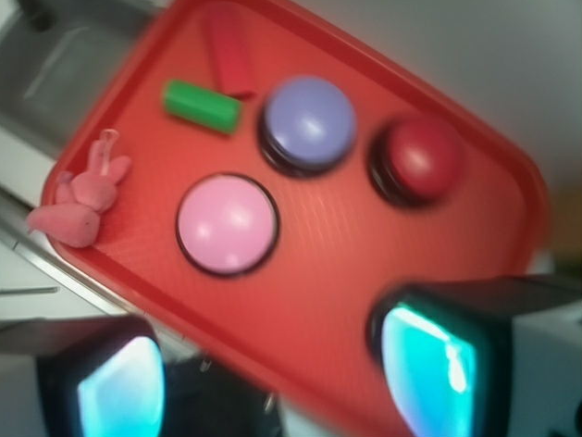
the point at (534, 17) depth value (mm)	330
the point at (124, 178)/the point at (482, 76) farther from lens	point at (482, 76)
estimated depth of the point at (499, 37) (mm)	318
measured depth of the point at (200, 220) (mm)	222
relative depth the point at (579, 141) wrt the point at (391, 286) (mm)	48
